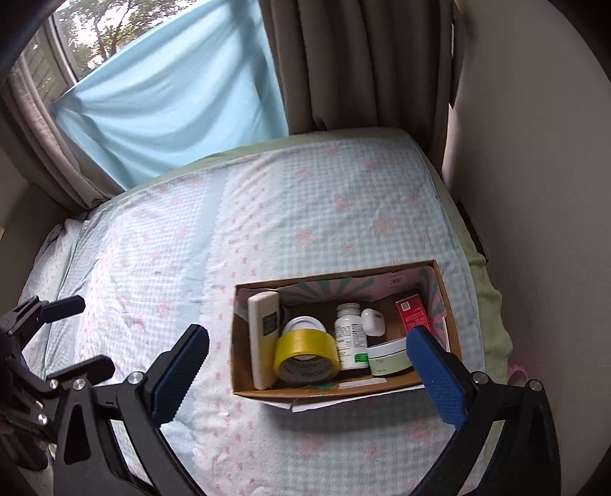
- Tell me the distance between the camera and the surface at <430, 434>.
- Around 25.9 centimetres
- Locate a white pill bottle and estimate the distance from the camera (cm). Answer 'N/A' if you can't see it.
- <349, 335>, 33.9 centimetres
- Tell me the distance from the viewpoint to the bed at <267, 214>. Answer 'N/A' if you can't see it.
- Around 55.2 centimetres
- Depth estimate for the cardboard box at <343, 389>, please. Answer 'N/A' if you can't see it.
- Around 27.0 centimetres
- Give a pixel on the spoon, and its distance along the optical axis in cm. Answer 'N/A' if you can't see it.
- N/A
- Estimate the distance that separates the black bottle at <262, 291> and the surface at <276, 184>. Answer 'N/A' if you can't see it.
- N/A
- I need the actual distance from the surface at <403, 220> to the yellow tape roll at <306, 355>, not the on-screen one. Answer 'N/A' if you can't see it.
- Around 34.1 centimetres
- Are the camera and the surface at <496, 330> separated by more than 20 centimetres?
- Yes
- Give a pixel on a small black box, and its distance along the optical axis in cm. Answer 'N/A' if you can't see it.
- N/A
